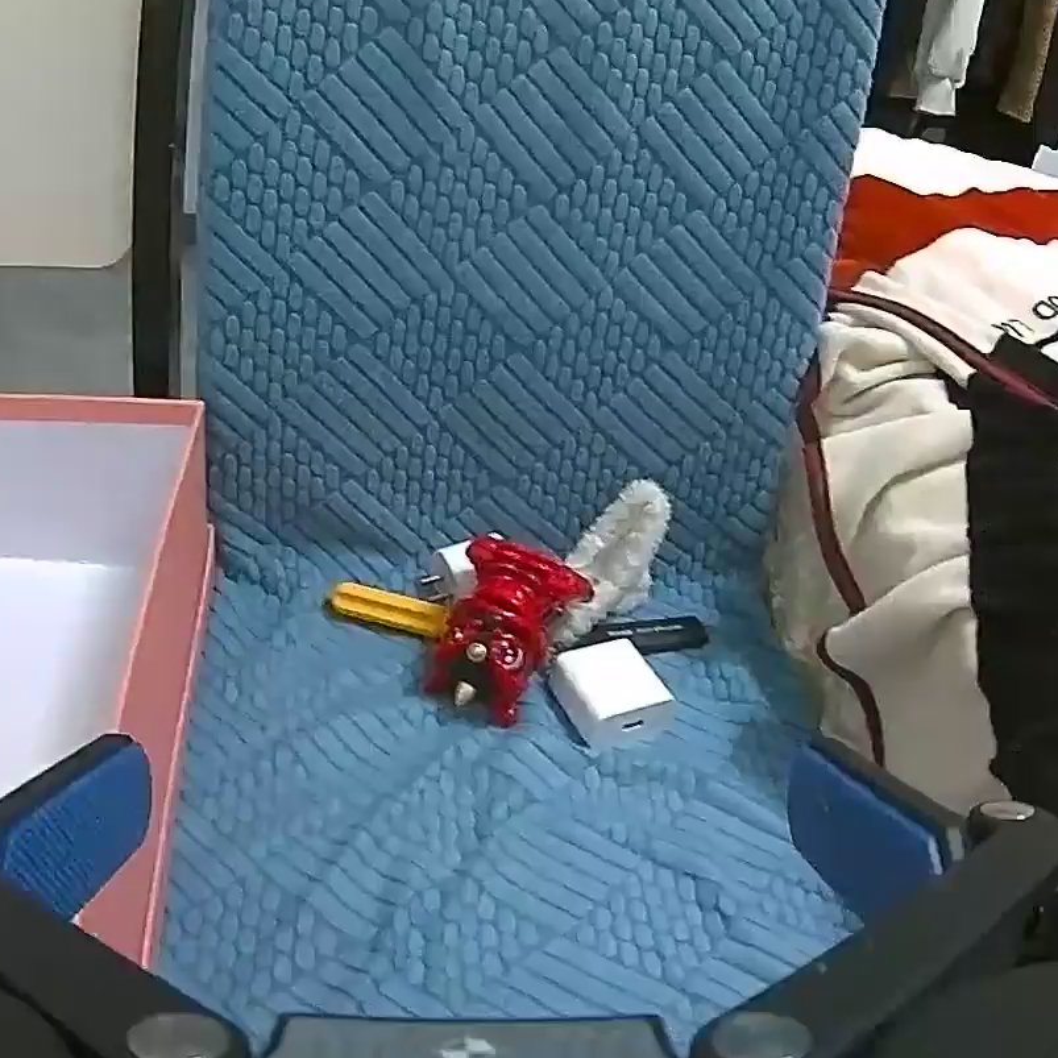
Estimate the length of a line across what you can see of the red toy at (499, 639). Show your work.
Physical span ≈ 8.7 cm
Endpoints: (472, 701), (539, 549)
Span in pixels = √((539 − 472)² + (701 − 549)²) = 166 px
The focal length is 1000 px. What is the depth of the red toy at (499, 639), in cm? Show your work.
Distance from the camera = focal length × physical span ÷ span in pixels = 1000 × 8.7 ÷ 166 = 52.4 cm
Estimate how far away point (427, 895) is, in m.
0.429
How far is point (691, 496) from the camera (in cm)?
60.4
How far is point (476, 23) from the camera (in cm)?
45.0
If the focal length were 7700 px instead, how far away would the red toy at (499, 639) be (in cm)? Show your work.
Distance from the camera = focal length × physical span ÷ span in pixels = 7700 × 8.7 ÷ 166 = 403.6 cm
